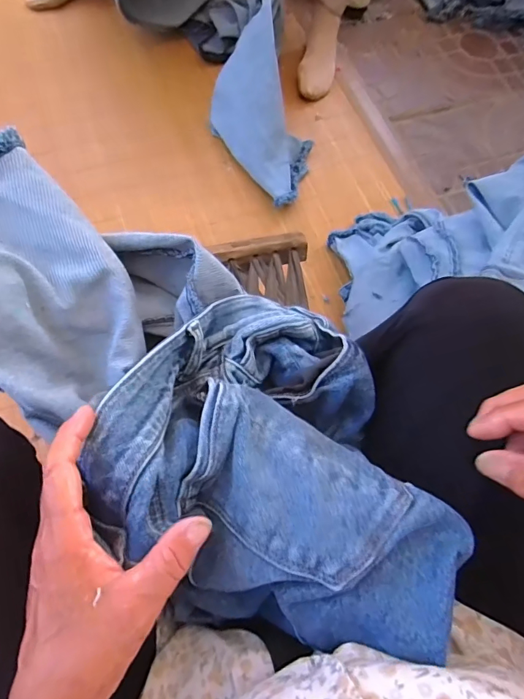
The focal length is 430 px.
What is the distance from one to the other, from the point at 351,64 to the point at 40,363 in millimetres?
1020

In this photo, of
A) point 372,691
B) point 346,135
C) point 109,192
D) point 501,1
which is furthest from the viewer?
point 501,1

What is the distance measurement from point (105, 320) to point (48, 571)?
21.9 centimetres

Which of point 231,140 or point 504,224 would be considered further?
point 231,140

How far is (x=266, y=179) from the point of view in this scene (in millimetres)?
806

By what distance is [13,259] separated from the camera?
0.331 m

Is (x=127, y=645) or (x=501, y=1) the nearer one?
(x=127, y=645)

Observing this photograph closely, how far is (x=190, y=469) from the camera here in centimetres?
26.4

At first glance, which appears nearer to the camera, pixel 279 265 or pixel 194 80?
pixel 279 265

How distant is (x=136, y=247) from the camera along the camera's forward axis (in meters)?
0.376

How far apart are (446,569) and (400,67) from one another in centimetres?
107.1

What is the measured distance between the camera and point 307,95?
0.927 metres

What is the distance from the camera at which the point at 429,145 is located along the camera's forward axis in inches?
36.83

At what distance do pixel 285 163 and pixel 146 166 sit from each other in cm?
27.7

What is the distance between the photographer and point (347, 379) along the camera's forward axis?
0.342 m

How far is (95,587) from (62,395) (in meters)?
0.184

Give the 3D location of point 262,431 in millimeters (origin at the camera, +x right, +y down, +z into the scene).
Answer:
(-2, 55, 292)

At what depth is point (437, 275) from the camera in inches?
23.74

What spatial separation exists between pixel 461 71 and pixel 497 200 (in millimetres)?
639

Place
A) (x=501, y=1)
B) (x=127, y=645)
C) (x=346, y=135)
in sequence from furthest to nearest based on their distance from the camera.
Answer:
(x=501, y=1)
(x=346, y=135)
(x=127, y=645)

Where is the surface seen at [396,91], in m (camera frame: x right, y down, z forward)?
(0.288, -0.566, 0.964)

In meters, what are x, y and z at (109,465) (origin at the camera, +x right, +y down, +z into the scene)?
(-0.090, 0.068, 0.244)

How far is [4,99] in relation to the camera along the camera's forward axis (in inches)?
33.49
